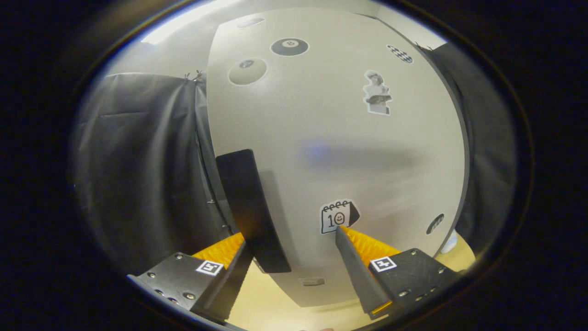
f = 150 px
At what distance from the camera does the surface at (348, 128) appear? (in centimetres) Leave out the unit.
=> 13.2
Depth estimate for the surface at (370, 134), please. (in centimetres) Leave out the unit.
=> 13.3
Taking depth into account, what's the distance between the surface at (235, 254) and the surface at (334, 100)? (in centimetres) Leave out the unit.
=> 18.0
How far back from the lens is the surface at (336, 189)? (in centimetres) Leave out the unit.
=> 14.0
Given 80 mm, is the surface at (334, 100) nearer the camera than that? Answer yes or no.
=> no
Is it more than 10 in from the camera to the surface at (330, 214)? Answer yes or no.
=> no
